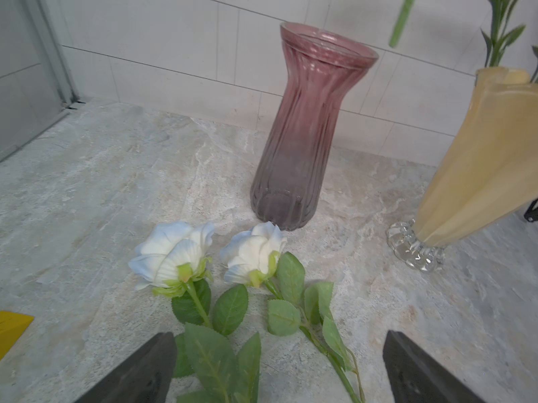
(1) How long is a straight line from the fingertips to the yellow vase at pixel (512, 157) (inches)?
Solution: Something like 10.6 inches.
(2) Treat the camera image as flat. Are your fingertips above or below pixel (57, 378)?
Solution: In the camera image, the fingertips are above pixel (57, 378).
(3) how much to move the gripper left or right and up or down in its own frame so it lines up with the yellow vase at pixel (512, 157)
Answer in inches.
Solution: Move 8.6 inches right and 1.3 inches up.
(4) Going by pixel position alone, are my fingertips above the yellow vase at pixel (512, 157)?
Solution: No.
